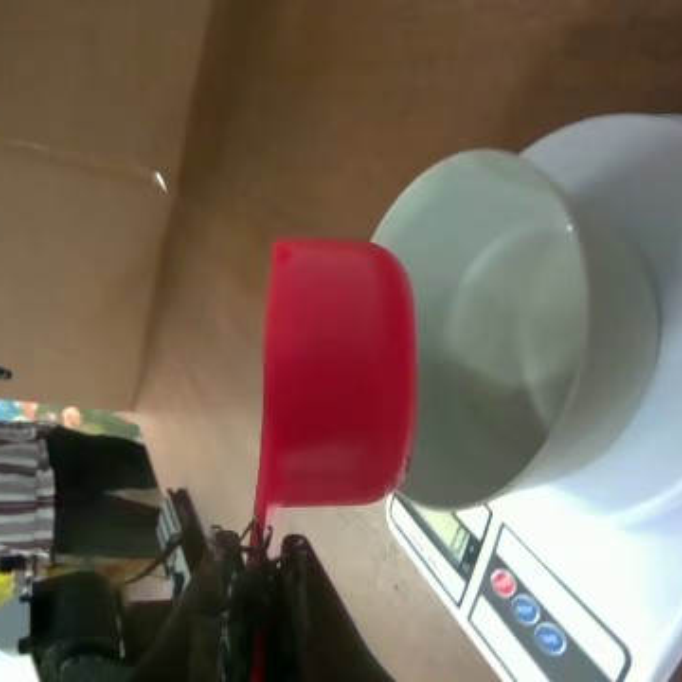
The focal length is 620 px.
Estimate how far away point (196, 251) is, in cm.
82.2
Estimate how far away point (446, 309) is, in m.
0.261
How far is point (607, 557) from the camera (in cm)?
21.0
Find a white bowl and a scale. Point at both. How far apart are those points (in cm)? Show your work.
White bowl: at (531, 290), depth ~ 23.2 cm
Scale: at (582, 569), depth ~ 21.9 cm
Difference across the image ~ 10.2 cm
Depth difference = 23.2 - 21.9 = 1.3 cm
Straight-line distance = sqrt(difference across the image**2 + depth difference**2) = sqrt(10.2**2 + 1.3**2) = 10.3 cm
